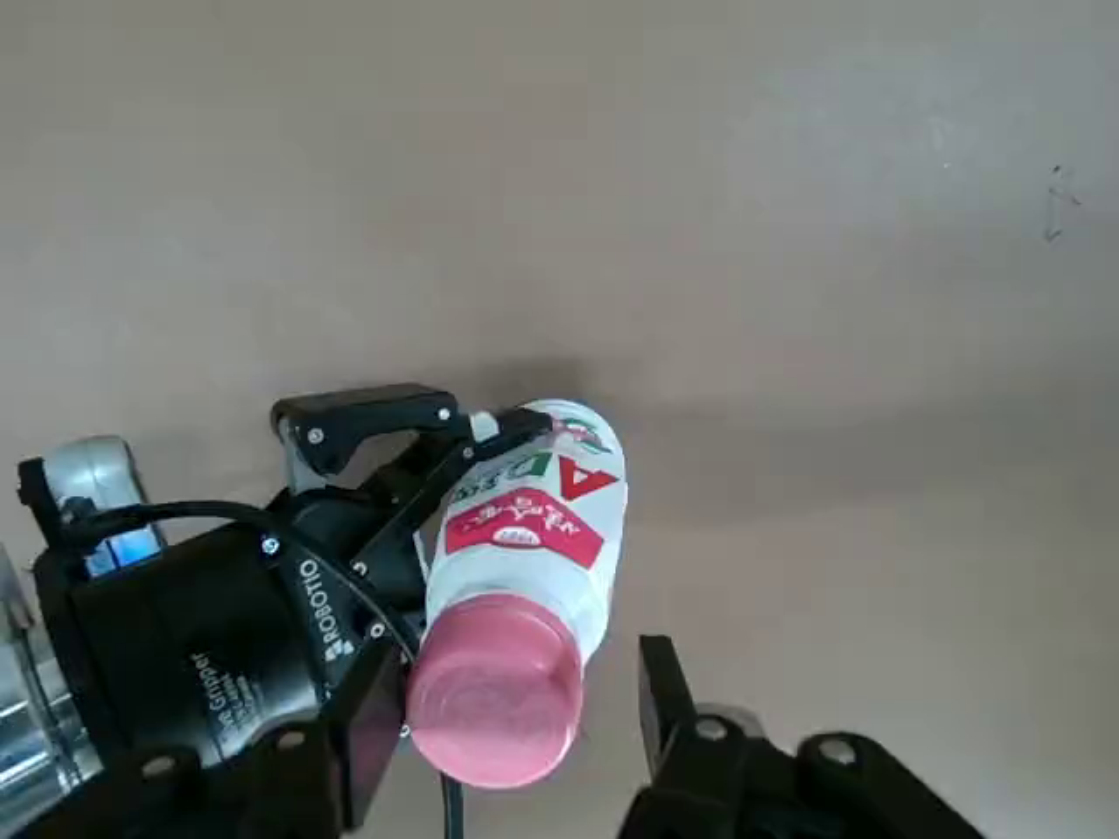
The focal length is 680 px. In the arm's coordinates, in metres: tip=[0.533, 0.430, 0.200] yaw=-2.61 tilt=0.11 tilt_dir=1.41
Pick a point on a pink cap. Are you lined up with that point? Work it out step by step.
Pink cap: at (493, 687)
Where the gripper would land: (525, 659)
Offset right in the picture ~ -0.006 m
Offset up in the picture ~ -0.002 m
Picture right, in the arm's axes = (cos(yaw), sin(yaw)) = (cos(-2.61), sin(-2.61)) = (-0.862, -0.507)
Picture up, in the arm's axes = (-sin(yaw), cos(yaw)) = (0.507, -0.862)
Move = offset right * picture right + offset up * picture up = -0.006 * (-0.862, -0.507) + (-0.002) * (0.507, -0.862) = (0.004, 0.005) m
Goal = tip + move = (0.533, 0.430) + (0.004, 0.005) = (0.537, 0.435) m
Length of the move = sqrt(0.004**2 + 0.005**2) = 0.006 m
Lined up (within 0.02 m)? 0.006 < 0.02, so yes
